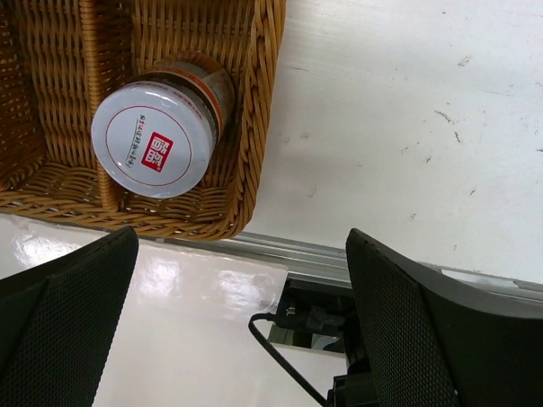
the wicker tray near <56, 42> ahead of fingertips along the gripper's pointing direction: 6.3 inches.
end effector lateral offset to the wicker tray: Left by 5.4 inches.
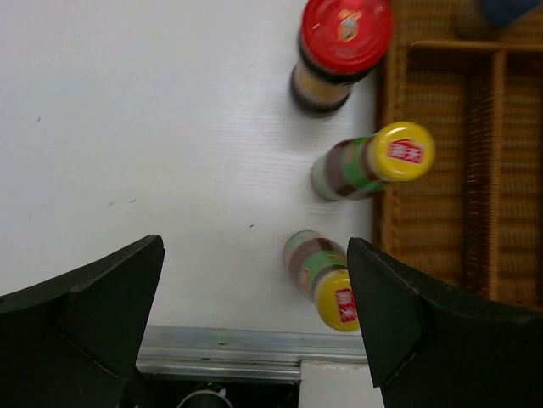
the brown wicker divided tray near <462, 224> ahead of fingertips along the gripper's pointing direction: 5.3 inches.
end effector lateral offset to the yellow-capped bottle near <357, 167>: Right by 2.5 inches.
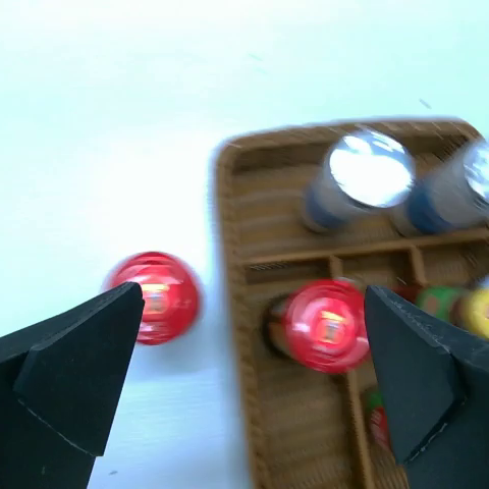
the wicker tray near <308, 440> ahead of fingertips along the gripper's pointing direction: 0.9 inches.
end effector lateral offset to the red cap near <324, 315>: Right by 1.8 inches.
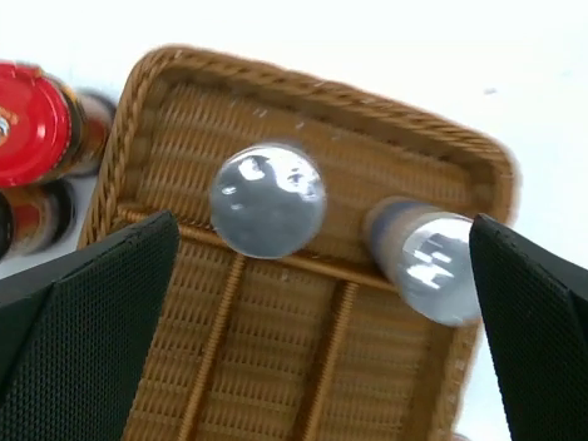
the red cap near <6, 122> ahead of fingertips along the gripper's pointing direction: 3.7 inches.
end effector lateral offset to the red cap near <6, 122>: Left by 6.6 inches.
